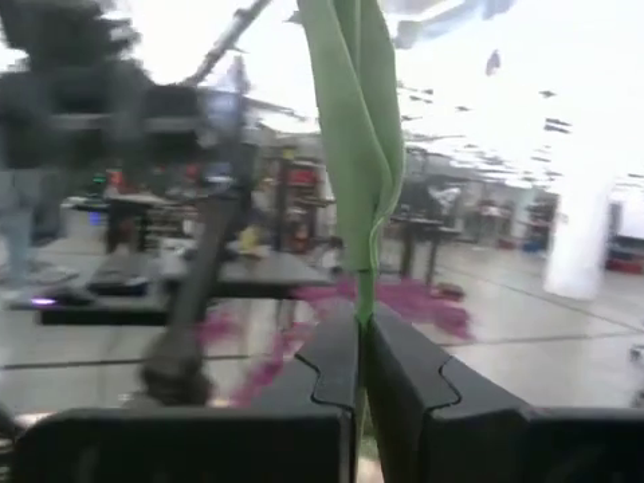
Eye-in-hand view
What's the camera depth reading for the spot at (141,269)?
1.27 m.
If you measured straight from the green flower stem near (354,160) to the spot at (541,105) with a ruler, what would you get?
5.03 m.
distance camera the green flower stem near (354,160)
0.10 m.
